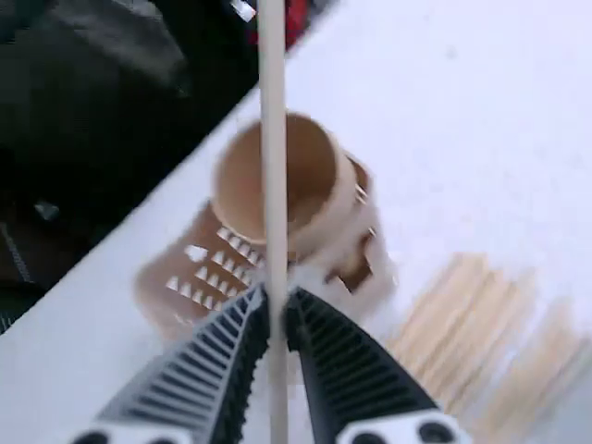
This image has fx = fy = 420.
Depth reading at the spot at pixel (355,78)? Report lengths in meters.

Maybe 0.397m.

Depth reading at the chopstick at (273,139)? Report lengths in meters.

Maybe 0.116m.

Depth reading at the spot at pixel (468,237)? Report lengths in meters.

Maybe 0.329m.

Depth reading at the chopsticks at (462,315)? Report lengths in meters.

Maybe 0.312m.

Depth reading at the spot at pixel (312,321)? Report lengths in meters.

Maybe 0.118m.

